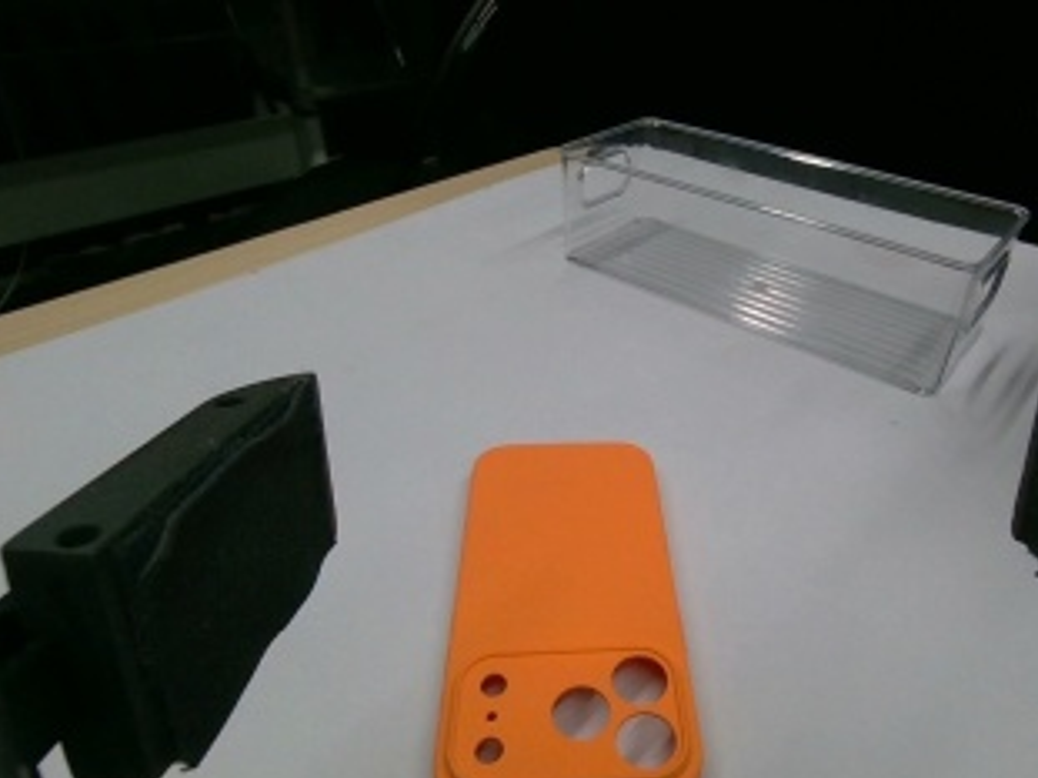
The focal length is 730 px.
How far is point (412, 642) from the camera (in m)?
0.243
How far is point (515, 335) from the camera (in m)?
0.408
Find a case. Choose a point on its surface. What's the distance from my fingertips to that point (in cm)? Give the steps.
Where the fingertips would meet: pixel (692, 414), depth ≈ 11.2 cm
Case: pixel (569, 616), depth ≈ 23.9 cm
Forward = object depth - fingertip depth = 23.9 - 11.2 = 12.7 cm
Right of the fingertips ≈ -2.9 cm
Down from the fingertips ≈ 6.9 cm
Total distance = sqrt(forward^2 + right^2 + down^2) = sqrt(12.7^2 + (-2.9)^2 + 6.9^2) = 14.7 cm
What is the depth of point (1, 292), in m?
1.611
